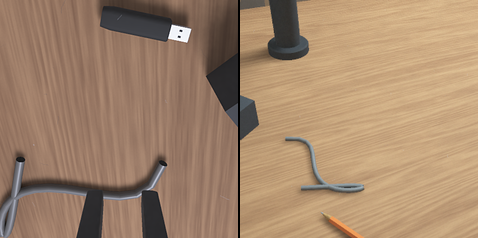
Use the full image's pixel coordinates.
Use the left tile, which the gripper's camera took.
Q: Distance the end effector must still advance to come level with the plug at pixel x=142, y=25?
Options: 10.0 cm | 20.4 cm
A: 10.0 cm
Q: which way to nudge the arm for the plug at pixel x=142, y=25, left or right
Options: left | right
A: right
